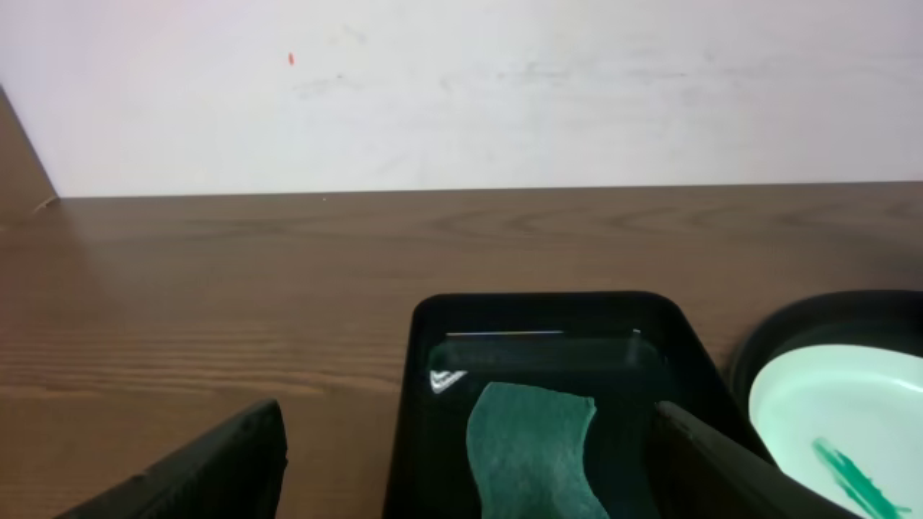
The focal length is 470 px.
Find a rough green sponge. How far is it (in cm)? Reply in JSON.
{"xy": [530, 420], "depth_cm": 25.8}
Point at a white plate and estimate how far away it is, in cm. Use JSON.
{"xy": [834, 394], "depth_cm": 29.8}
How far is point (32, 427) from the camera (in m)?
0.303
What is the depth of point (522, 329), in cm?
35.4
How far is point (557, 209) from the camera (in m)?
0.562
